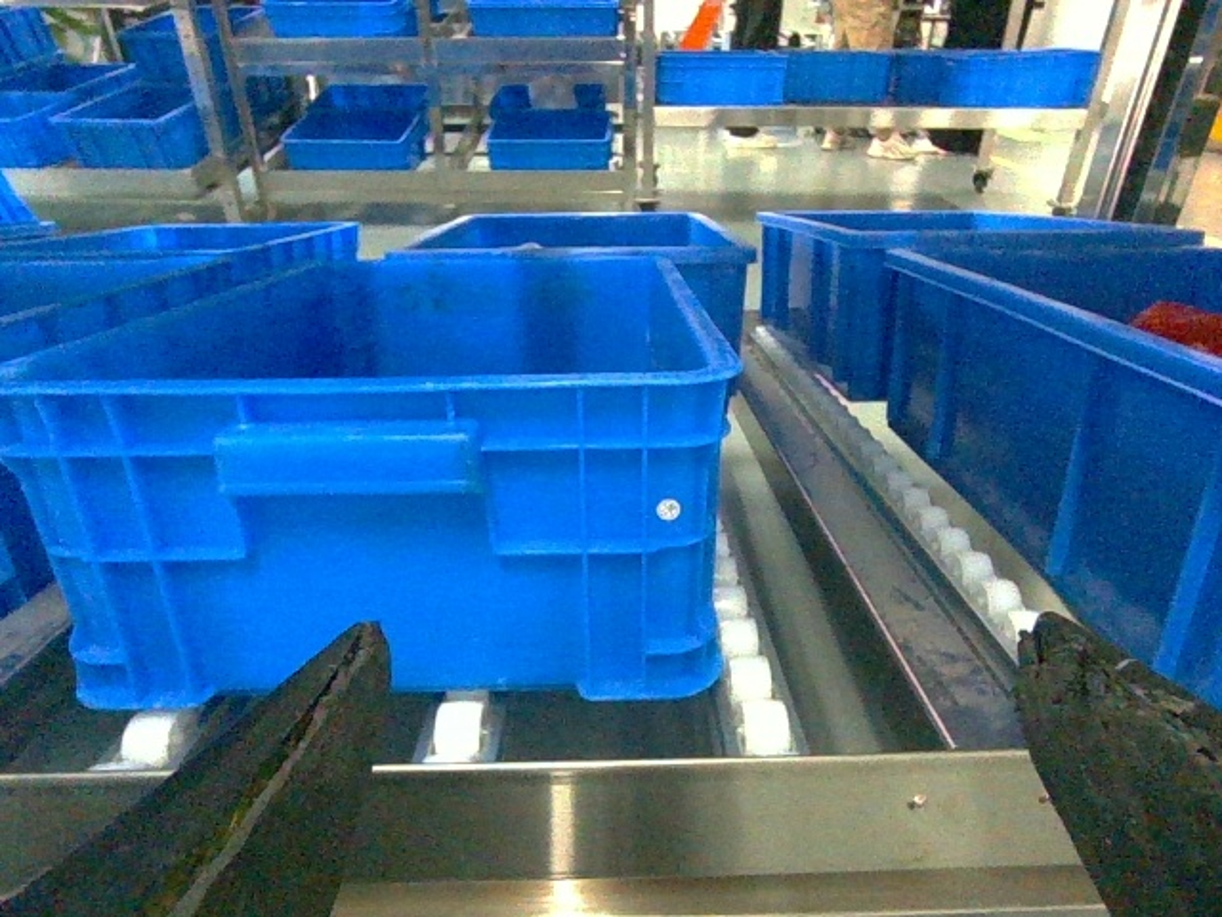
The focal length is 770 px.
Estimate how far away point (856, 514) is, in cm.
52.8
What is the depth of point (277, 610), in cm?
34.8
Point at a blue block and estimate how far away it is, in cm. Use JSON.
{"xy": [405, 444], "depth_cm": 29.7}
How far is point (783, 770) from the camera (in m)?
0.315
